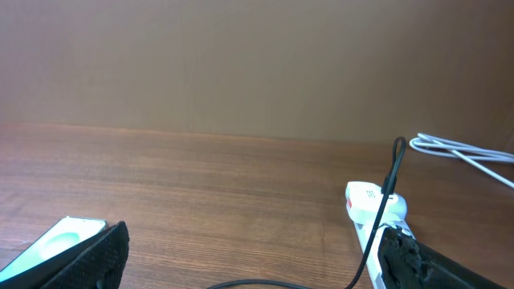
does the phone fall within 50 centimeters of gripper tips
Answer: yes
